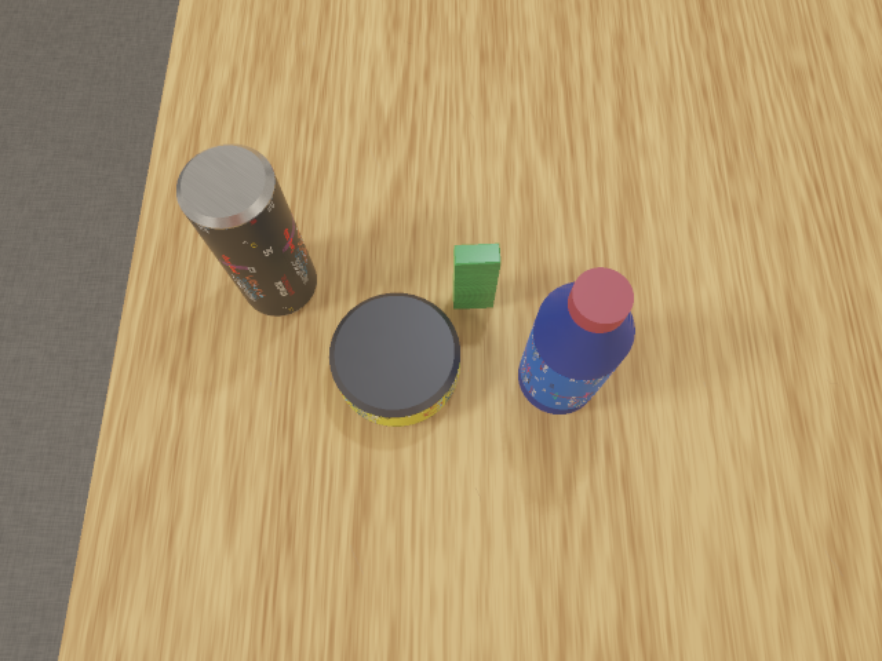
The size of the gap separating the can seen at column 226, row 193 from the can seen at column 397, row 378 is 0.04 meters.
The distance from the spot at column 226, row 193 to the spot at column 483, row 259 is 0.15 meters.
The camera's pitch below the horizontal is 70 degrees.
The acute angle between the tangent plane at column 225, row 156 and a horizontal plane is 0 degrees.
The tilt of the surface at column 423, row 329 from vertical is 90 degrees.
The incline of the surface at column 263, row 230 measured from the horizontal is 90 degrees.
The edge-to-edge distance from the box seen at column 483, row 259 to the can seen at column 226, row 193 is 0.10 meters.
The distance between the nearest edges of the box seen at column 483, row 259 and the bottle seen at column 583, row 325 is 0.04 meters.
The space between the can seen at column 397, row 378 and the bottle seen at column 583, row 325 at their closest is 0.04 meters.
